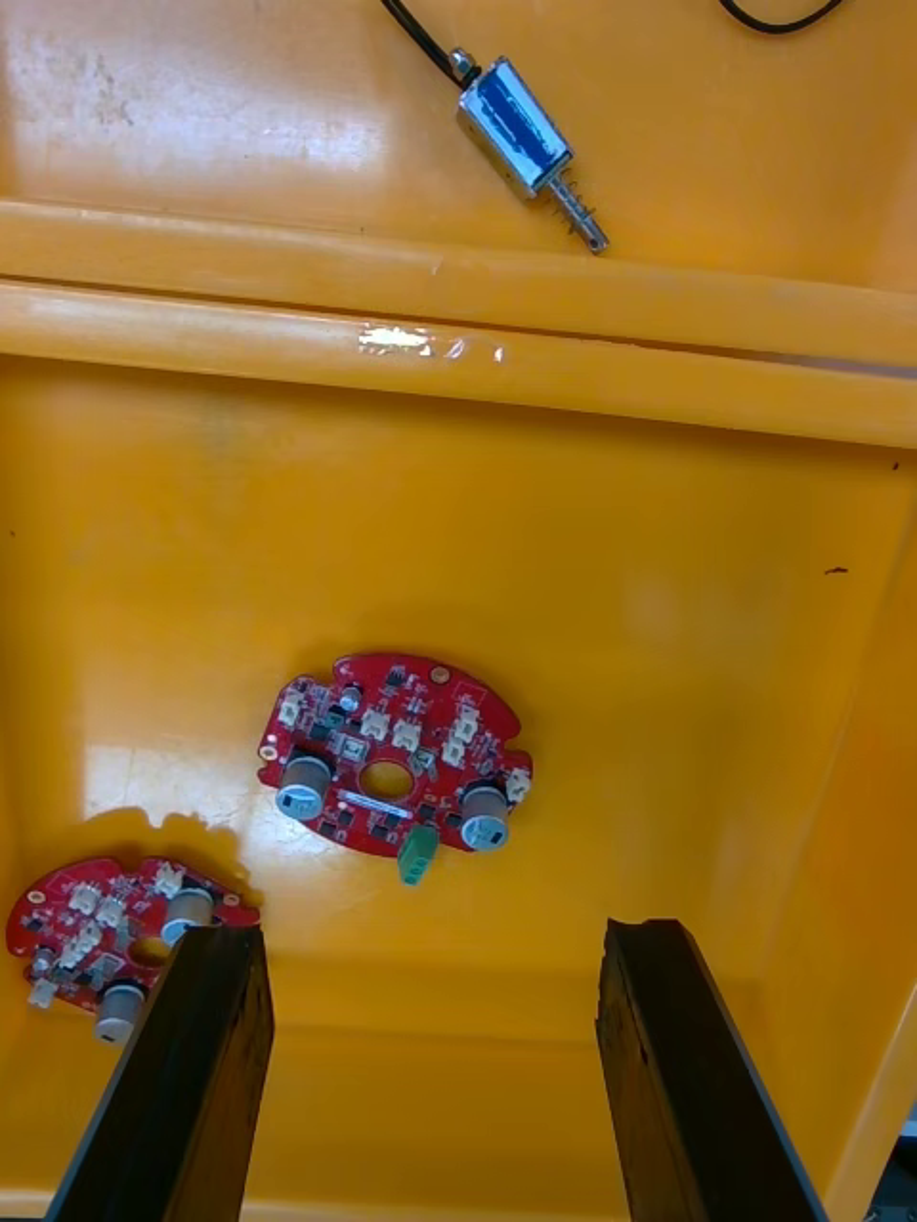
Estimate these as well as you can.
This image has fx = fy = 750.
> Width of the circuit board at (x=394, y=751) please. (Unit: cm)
About 8.6 cm
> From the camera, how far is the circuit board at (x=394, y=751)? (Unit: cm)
About 25.4 cm
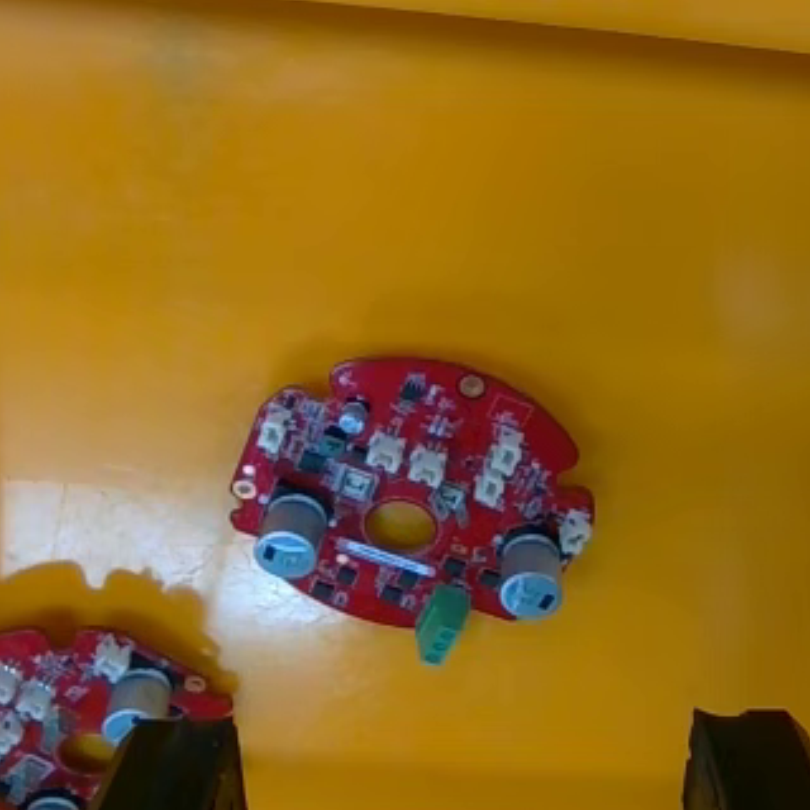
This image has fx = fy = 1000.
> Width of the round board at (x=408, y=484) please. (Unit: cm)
About 8.6 cm
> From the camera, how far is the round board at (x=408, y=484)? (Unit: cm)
About 25.4 cm
